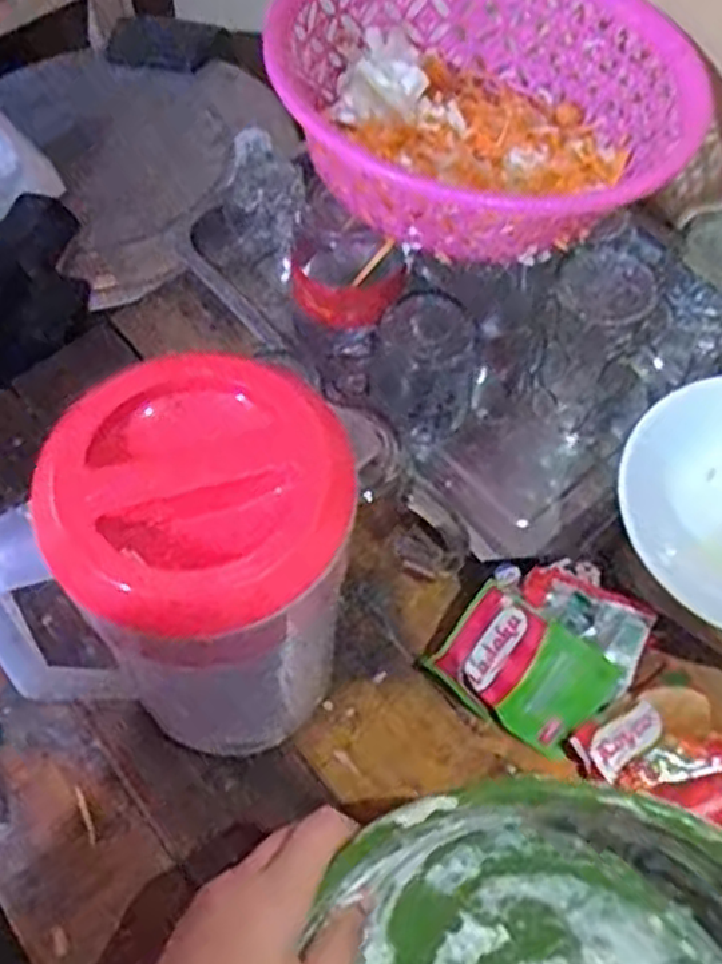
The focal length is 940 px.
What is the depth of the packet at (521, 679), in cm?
53.8
